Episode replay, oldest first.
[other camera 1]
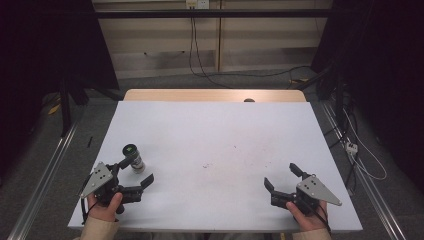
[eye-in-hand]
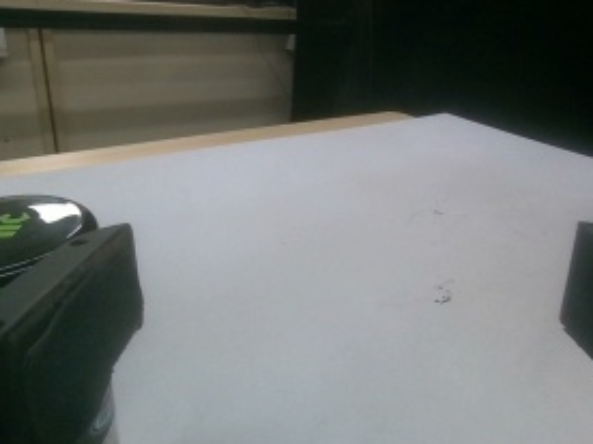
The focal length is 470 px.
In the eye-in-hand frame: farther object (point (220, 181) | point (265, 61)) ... point (265, 61)
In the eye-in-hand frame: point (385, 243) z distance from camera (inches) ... 13.5
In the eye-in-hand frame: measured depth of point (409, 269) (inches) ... 12.4
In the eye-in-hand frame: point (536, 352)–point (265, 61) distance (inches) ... 65.3
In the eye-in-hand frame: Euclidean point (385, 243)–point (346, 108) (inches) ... 53.4
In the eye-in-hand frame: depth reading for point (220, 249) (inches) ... 12.5
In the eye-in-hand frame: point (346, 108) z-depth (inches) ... 64.2
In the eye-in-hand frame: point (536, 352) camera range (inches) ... 9.8
